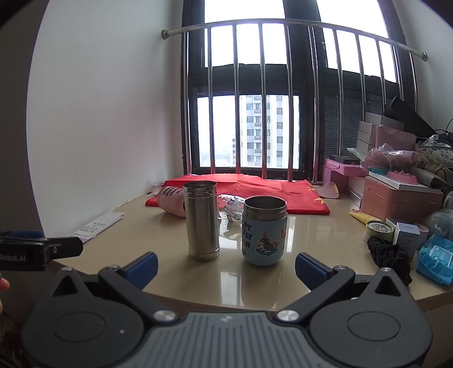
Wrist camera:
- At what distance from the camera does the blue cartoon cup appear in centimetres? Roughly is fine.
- The blue cartoon cup sits about 34 cm away.
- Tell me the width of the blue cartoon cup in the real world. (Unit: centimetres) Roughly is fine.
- Somewhere near 8 cm.
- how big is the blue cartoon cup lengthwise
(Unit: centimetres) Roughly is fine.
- My estimate is 13 cm.
